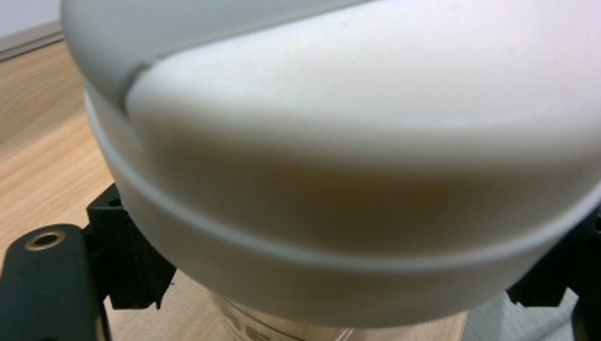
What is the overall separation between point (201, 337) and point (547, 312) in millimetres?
227

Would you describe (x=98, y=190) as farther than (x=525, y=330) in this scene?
No

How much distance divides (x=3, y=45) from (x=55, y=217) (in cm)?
16.0

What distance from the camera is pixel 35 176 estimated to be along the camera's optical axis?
0.553ft

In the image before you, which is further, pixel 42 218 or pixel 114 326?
pixel 42 218

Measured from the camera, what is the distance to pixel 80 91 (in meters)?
0.22

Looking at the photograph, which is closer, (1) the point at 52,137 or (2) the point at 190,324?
(2) the point at 190,324

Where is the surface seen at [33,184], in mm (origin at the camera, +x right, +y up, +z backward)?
(-133, -7, -165)

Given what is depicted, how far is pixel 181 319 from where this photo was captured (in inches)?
5.07

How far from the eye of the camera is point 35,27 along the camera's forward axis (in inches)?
9.43

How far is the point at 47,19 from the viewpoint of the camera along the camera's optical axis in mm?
248

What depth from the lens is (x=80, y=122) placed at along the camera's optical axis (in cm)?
19.9

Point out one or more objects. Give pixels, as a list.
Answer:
- fat white lid (358, 137)

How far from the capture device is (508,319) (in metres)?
0.22

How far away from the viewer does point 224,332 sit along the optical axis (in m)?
0.13

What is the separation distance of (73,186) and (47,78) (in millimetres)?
109

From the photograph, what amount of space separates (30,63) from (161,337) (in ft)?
0.74

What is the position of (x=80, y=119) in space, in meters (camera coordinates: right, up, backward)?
(-0.133, 0.031, -0.201)
